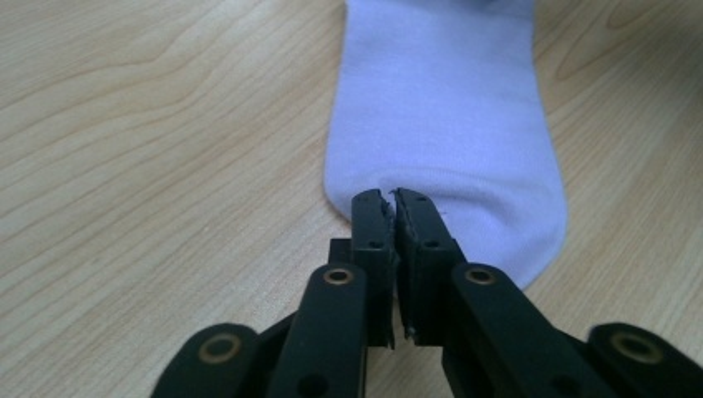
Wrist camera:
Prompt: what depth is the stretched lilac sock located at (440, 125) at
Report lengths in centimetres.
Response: Depth: 12 cm.

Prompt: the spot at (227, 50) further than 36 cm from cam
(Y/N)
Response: N.

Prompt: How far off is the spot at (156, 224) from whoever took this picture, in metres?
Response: Close to 0.11 m.

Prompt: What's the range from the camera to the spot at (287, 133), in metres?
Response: 0.13 m or so.

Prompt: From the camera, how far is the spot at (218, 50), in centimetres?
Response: 15 cm or so.

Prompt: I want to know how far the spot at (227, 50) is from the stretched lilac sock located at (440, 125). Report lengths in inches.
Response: Somewhere around 4 in.

